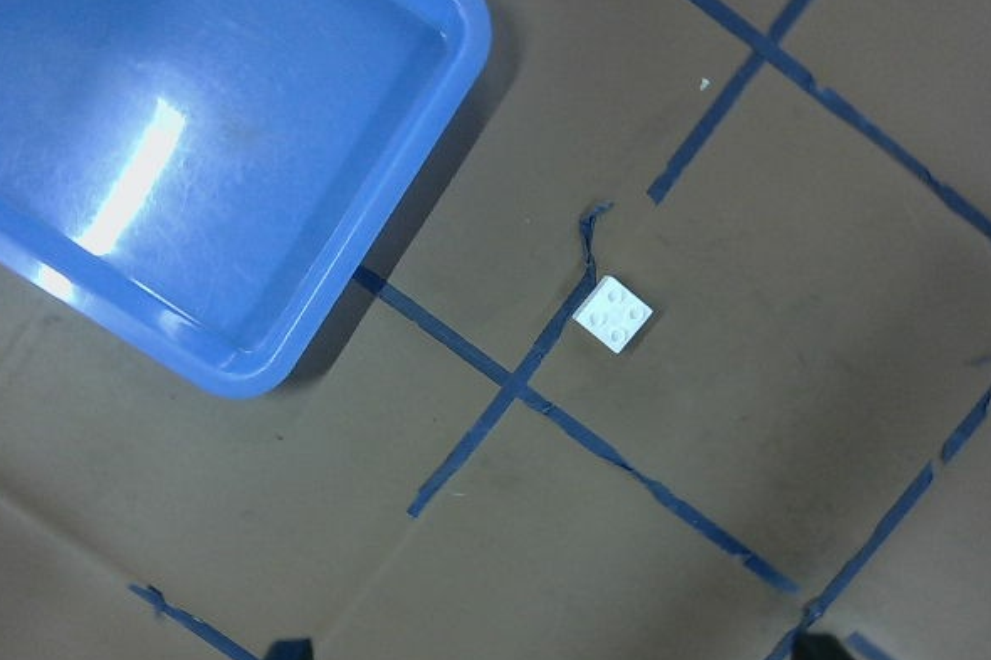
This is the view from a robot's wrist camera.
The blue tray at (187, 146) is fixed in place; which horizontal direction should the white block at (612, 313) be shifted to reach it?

left

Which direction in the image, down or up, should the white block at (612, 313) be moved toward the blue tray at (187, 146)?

up

